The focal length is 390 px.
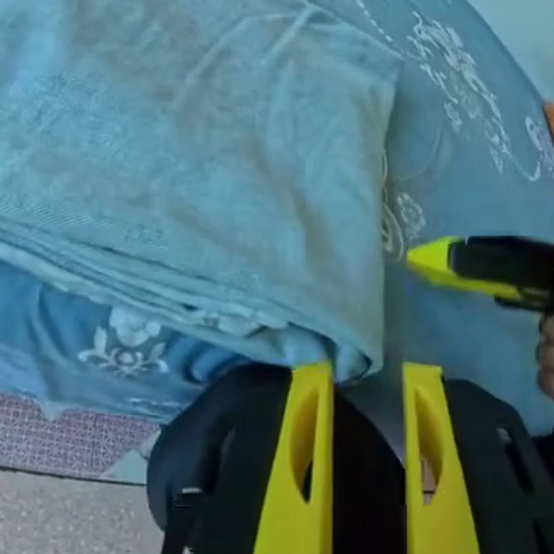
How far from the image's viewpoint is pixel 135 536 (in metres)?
1.065

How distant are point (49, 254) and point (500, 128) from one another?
128.5 cm

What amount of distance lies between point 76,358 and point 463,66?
52.09 inches

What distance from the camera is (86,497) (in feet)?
3.476

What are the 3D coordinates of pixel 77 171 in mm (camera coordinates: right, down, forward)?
(-164, -92, 313)

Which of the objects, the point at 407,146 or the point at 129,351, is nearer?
the point at 129,351

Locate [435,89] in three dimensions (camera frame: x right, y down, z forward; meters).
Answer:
(0.377, -0.510, 0.942)

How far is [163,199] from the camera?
34.3 centimetres

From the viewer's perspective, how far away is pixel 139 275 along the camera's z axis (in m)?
0.339

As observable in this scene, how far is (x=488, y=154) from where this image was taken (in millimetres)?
991

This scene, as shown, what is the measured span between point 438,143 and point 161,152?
69.7cm

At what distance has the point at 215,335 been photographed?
0.387 metres

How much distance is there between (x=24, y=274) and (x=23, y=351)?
10.8 centimetres

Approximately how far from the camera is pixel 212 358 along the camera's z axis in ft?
1.472

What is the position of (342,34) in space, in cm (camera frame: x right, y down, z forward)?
(9.0, -42.8, 63.6)

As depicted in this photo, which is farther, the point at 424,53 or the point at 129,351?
the point at 424,53

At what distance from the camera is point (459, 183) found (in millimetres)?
839

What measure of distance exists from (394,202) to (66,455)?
3.807 feet

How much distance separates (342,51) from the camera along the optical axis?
2.019 ft

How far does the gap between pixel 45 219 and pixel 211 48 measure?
0.906ft
